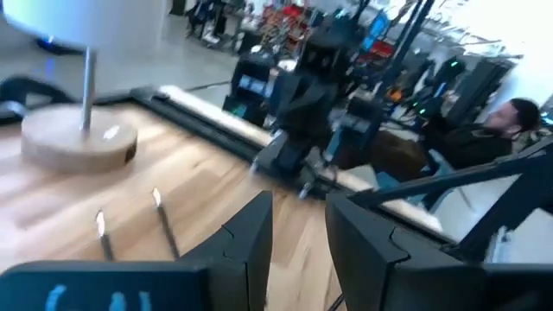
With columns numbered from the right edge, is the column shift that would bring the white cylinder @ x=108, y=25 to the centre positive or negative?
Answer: negative
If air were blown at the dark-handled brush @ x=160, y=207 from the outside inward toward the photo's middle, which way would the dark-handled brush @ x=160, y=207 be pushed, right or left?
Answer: right
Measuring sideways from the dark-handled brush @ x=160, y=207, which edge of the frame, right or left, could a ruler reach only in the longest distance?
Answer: right
